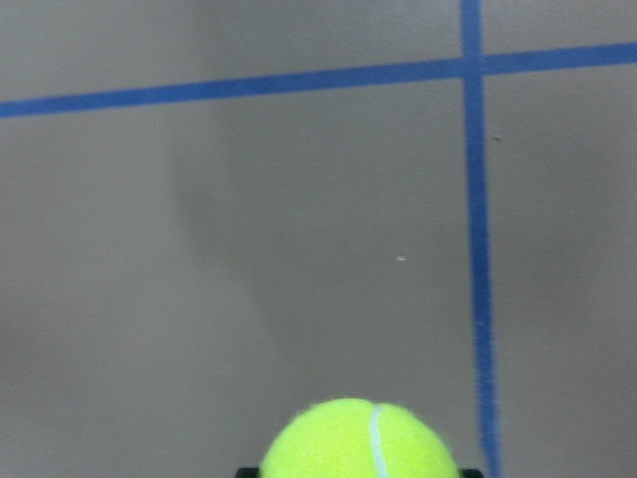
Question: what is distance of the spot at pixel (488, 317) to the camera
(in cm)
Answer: approx. 24.8 cm

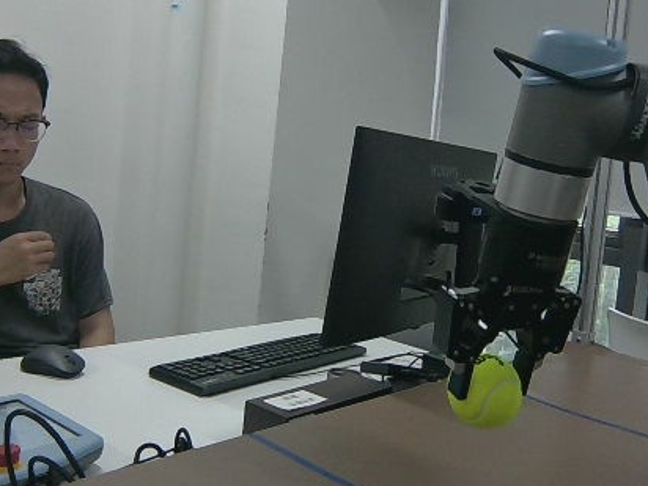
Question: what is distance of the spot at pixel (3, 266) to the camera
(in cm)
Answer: approx. 144.2 cm

